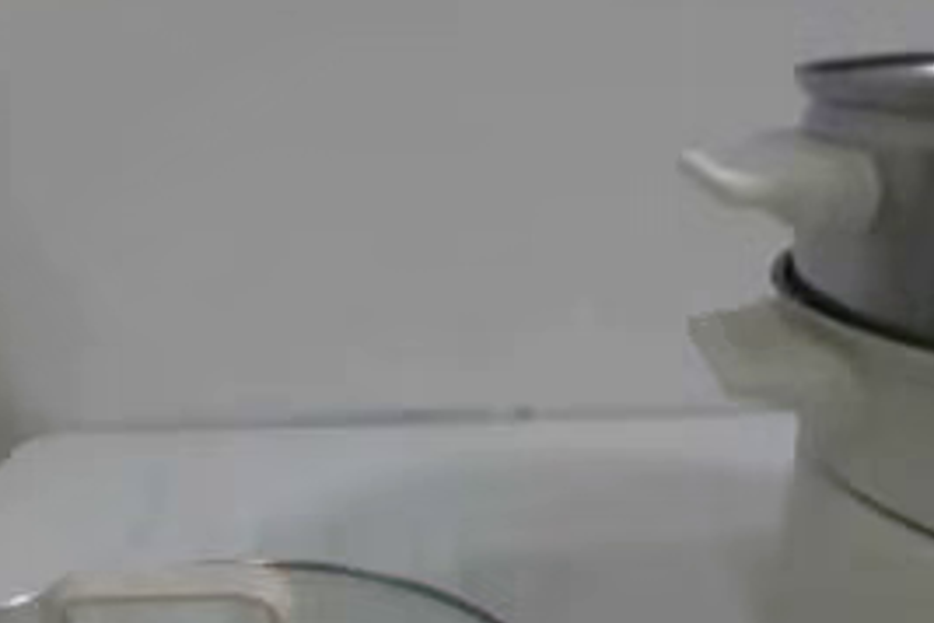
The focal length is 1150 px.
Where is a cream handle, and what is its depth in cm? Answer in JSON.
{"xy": [785, 173], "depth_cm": 34.2}
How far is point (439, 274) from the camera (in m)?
0.71
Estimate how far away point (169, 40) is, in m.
0.67
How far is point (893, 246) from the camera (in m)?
0.33
